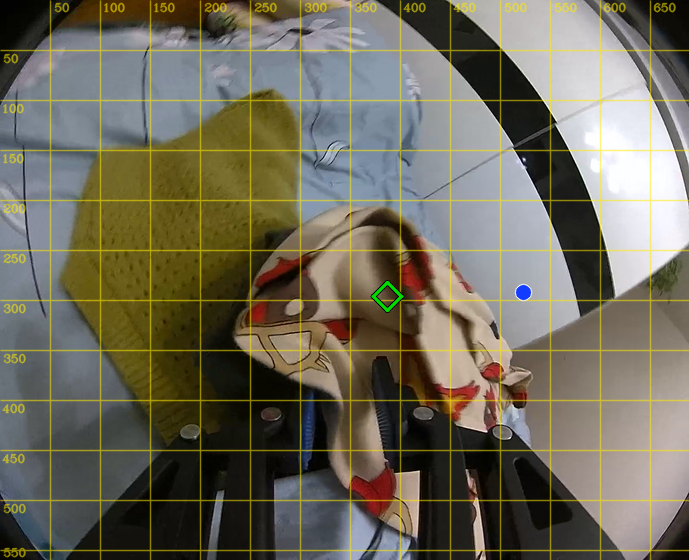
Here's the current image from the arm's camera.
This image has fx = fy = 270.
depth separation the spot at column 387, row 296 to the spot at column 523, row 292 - 1071mm
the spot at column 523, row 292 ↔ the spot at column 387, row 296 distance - 1426mm
